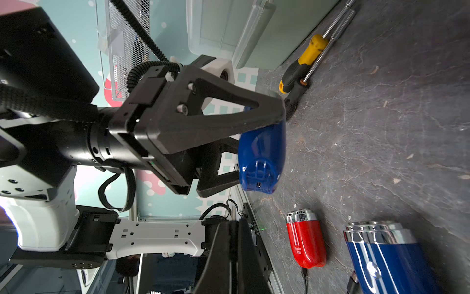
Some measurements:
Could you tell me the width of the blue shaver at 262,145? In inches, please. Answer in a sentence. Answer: A grasp on the blue shaver at 262,145 requires a jaw opening of about 1.2 in.
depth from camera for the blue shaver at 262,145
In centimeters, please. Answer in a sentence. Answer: The depth of the blue shaver at 262,145 is 10.6 cm.
